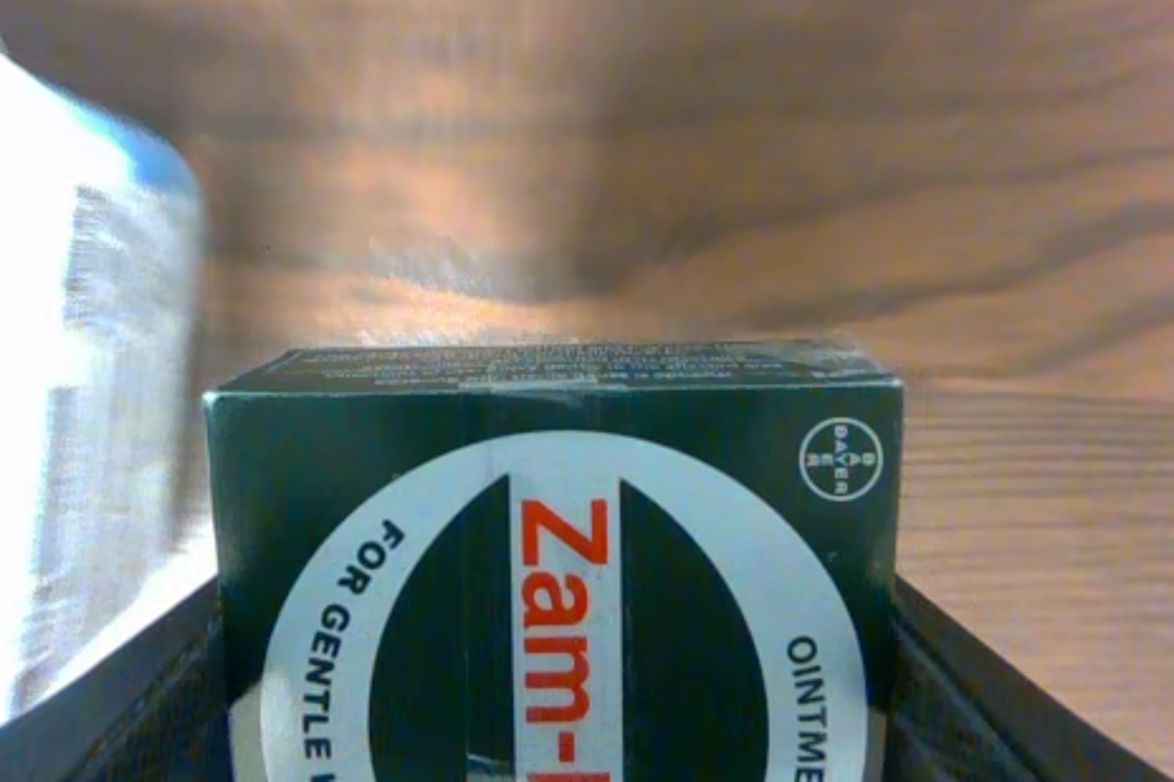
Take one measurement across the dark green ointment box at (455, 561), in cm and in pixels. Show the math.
Actual size: about 6.0 cm
Opposite edges: (221, 561), (891, 561)
Size in the image = 891 - 221 = 670 px
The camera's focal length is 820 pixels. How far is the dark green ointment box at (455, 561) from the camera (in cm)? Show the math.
Depth = focal length * actual size / size in the image = 820 * 6.0 / 670 = 7.3 cm
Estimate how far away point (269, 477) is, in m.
0.073
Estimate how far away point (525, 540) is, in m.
0.073
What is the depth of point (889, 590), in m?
0.074
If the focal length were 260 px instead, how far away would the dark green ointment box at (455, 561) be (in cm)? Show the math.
Depth = focal length * actual size / size in the image = 260 * 6.0 / 670 = 2.3 cm
